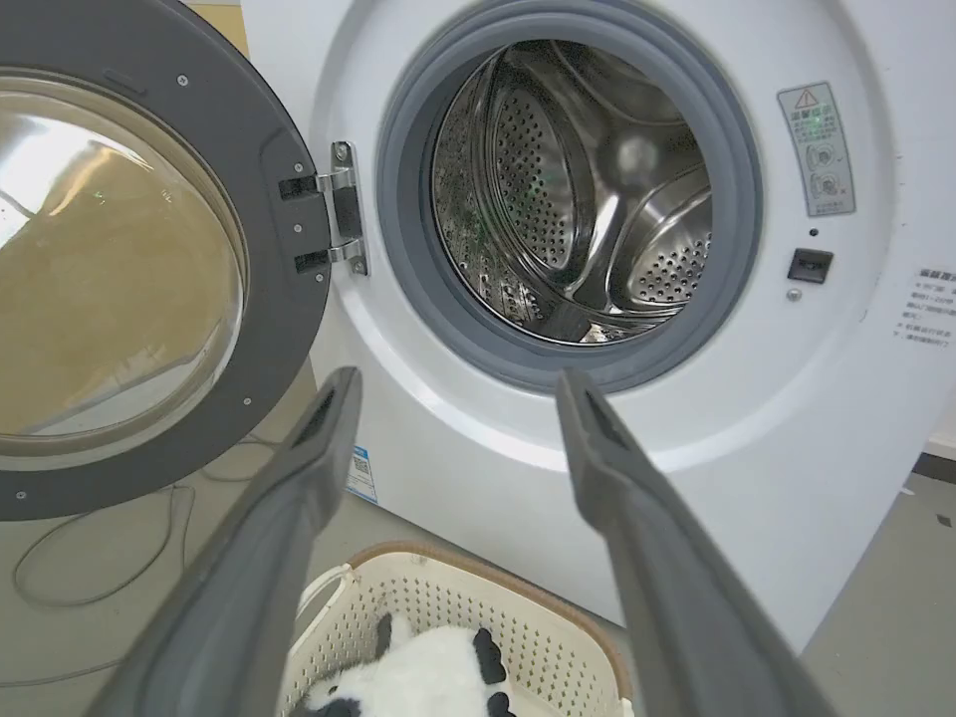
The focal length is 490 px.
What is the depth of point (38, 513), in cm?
44.1
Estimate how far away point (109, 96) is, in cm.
35.5
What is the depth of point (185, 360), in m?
0.42
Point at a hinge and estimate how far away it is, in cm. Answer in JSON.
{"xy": [338, 182], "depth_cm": 49.2}
